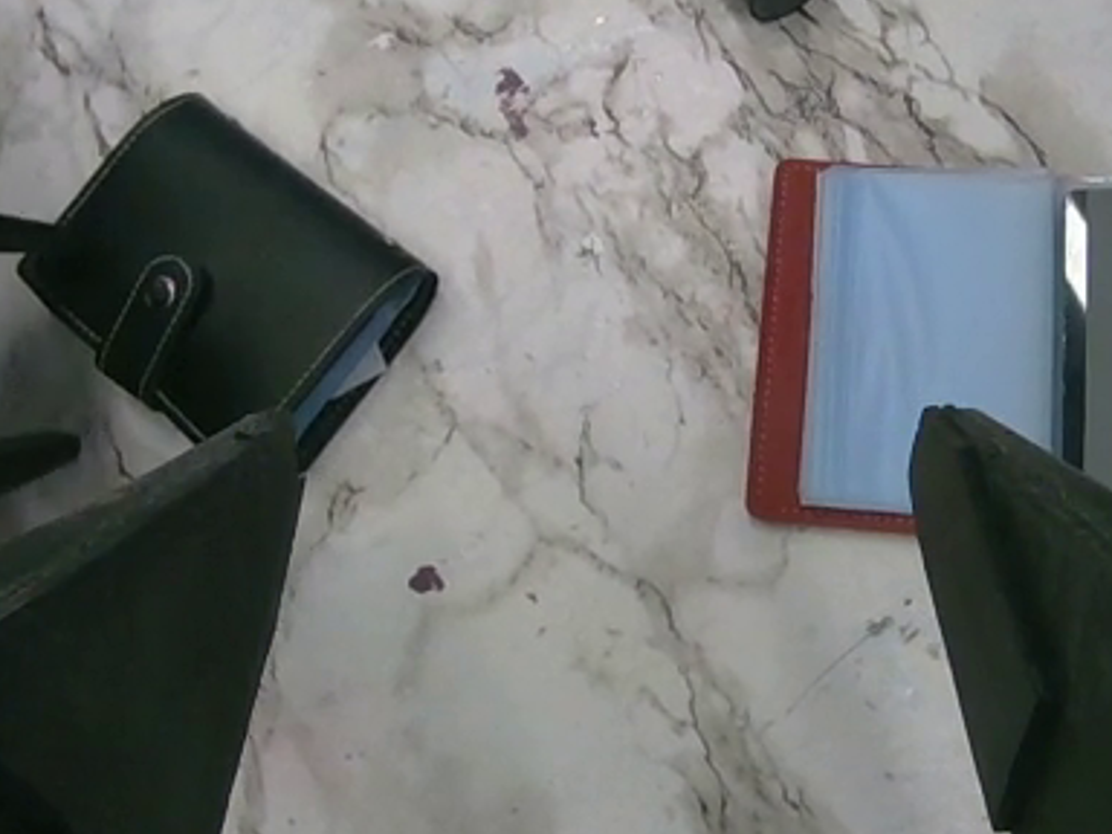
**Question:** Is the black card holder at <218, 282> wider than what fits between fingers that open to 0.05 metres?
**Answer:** Yes.

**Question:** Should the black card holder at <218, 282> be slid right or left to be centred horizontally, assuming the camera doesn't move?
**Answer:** right

